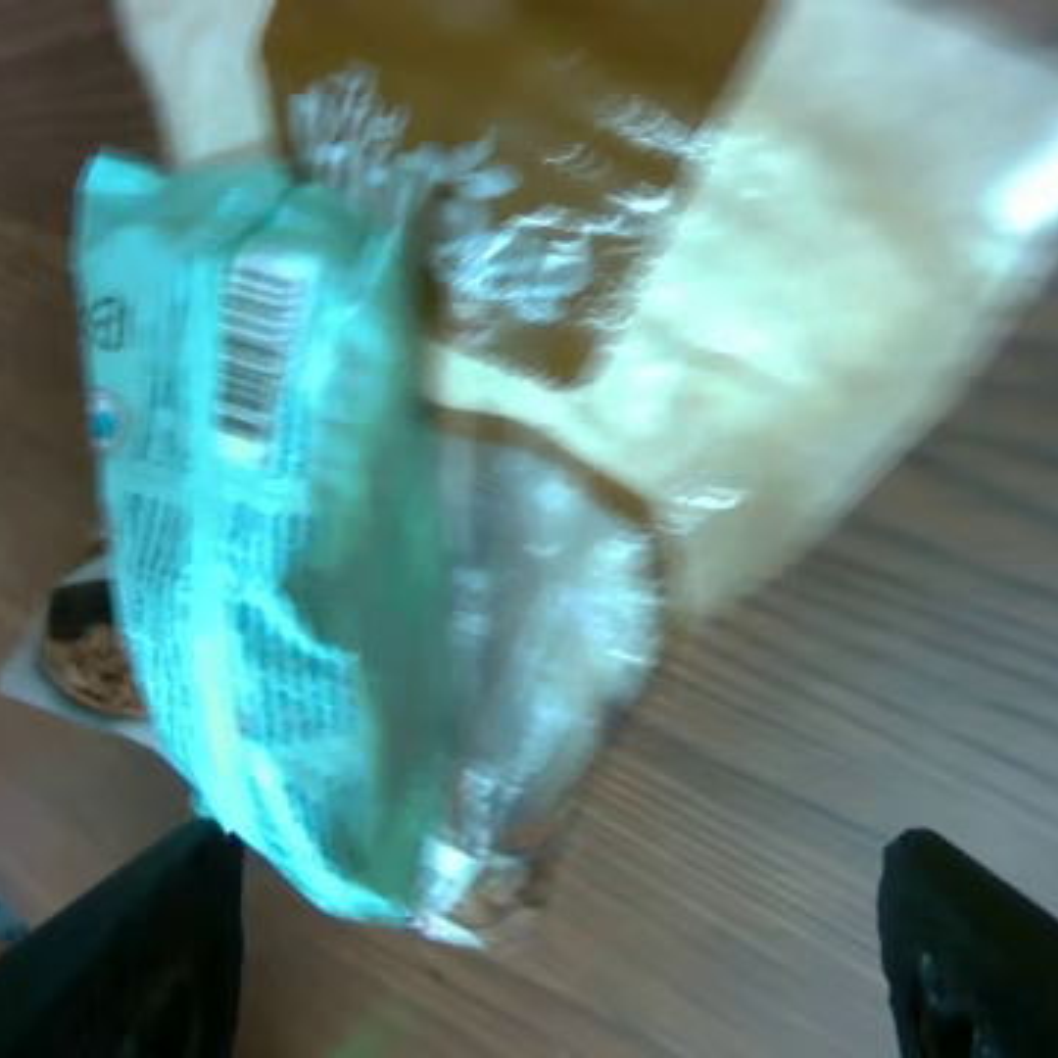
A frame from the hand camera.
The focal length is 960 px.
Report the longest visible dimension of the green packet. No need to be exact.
Around 123 millimetres
